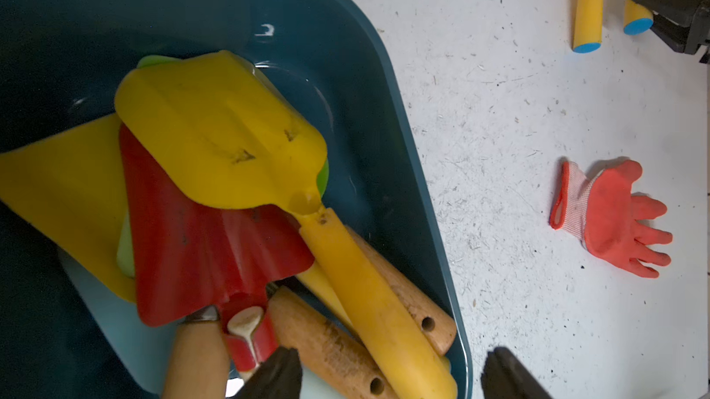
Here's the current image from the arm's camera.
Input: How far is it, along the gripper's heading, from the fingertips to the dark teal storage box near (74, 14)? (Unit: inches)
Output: 2.4
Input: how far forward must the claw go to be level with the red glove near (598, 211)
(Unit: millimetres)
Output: 223
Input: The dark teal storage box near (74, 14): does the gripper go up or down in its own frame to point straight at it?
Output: up
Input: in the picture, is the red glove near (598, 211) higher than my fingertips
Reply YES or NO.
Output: YES
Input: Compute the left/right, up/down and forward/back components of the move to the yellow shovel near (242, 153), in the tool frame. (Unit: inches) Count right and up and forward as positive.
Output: -2.5, 1.9, 2.2
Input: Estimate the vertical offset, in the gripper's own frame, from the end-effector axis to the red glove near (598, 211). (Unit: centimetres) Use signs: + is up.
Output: -7.4
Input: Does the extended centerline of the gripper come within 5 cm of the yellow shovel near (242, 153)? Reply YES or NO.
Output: NO
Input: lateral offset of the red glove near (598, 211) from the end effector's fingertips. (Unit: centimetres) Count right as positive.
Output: 23.2
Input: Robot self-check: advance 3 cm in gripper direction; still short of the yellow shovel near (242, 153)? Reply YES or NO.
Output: YES
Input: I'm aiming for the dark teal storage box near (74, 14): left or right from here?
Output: left
